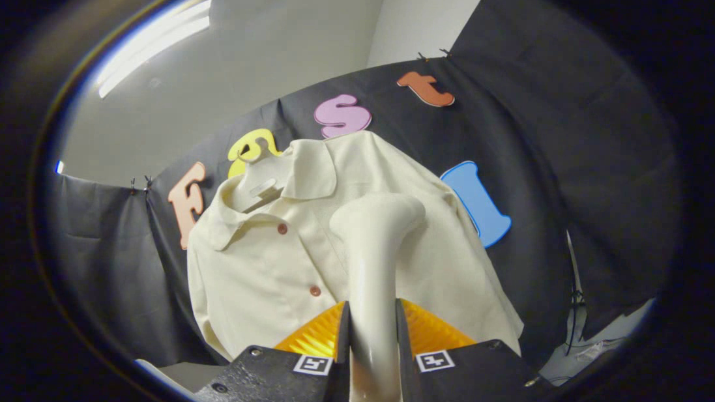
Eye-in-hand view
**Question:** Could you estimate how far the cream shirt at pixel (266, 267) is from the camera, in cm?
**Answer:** approx. 24.1 centimetres

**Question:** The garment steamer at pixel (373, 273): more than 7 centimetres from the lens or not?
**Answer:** yes

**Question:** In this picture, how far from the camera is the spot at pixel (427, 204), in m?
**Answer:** approx. 0.269 metres

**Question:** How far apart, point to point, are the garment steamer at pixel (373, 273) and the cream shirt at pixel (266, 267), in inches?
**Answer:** approx. 6.8 inches

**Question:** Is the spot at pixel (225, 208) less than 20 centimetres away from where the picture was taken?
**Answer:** no

